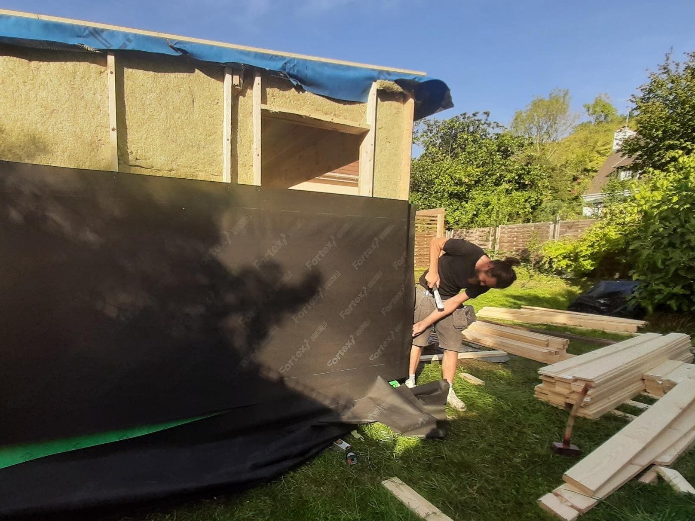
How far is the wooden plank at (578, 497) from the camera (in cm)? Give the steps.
Edges: (555, 488), (592, 507)
Actual size ≈ 25.1 cm
Apparent size = √((592 − 555)² + (507 − 488)²) = 42 px
Focal length ≈ 360 px
Distance = focal length × actual size / apparent size = 360 × 25.1 / 42 = 215.1 cm
